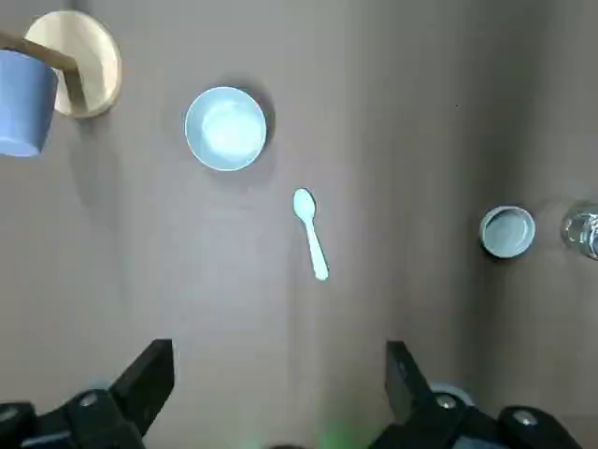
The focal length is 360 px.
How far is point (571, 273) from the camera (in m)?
0.617
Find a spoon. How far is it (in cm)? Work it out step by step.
Location: (304, 205)
Opposite edges: (298, 189), (327, 277)
Apparent size = √((327 - 298)² + (277 - 189)²) = 93 px
Physical size ≈ 15.8 cm
Distance = focal length × physical size / apparent size = 360 × 15.8 / 93 = 61.2 cm
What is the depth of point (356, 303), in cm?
63.6
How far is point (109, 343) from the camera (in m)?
0.663
